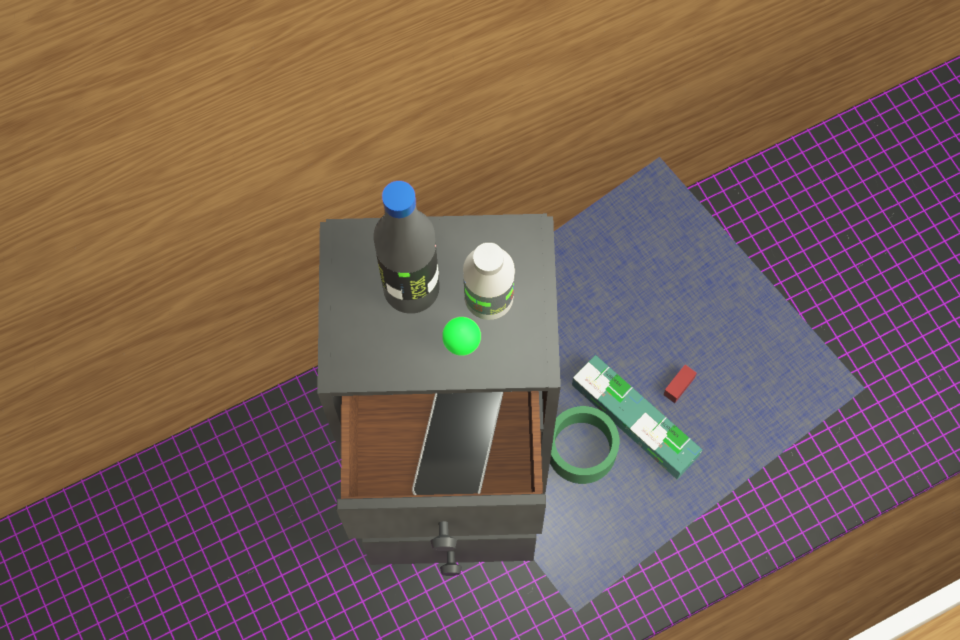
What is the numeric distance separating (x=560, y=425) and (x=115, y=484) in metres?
0.604

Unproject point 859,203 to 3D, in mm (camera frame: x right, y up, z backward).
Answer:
(544, 167, -2159)

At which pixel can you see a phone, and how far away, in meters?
[457,443], 1.691 meters

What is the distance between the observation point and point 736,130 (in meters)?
2.920

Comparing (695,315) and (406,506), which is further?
(695,315)

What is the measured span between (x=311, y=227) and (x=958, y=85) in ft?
3.996

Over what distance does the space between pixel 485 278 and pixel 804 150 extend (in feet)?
2.809

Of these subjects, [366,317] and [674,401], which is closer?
[366,317]

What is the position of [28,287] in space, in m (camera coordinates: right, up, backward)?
(-0.845, 0.061, -2.820)

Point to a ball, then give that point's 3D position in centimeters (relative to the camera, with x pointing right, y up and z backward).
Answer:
(461,336), at (-1.9, -1.7, -153.8)

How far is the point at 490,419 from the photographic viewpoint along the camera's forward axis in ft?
5.578

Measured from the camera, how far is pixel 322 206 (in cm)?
287.2

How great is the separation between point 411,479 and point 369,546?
8.28 inches

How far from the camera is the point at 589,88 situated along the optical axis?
2954mm

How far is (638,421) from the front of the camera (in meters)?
2.013

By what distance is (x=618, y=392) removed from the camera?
6.649 feet

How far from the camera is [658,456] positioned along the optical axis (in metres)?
2.007

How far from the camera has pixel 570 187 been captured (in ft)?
9.453

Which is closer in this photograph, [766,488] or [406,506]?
[406,506]
